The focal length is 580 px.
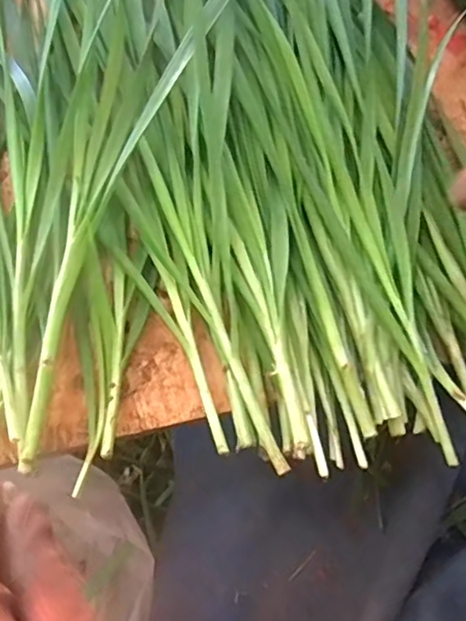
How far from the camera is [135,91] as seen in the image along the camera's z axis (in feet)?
1.010

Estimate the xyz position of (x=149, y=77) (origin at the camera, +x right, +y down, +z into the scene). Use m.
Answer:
(-0.046, -0.118, 0.311)

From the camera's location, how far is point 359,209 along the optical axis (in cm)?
30.0

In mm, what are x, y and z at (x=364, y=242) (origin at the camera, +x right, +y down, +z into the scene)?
(60, -30, 294)

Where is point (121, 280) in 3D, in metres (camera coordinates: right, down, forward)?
(-0.056, -0.013, 0.278)

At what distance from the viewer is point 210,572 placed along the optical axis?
1.118 ft

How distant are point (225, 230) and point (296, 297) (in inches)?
1.86

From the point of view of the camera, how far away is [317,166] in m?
0.306

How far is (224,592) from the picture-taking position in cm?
33.1

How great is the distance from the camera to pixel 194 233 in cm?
28.4

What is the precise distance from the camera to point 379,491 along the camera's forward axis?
364 millimetres

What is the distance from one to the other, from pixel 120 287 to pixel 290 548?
0.616 feet

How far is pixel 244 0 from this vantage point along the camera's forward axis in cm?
32.7

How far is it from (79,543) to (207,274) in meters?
0.246

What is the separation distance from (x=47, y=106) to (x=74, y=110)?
15 mm

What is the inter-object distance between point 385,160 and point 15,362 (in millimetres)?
209

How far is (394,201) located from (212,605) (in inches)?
9.72

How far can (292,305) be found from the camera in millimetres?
286
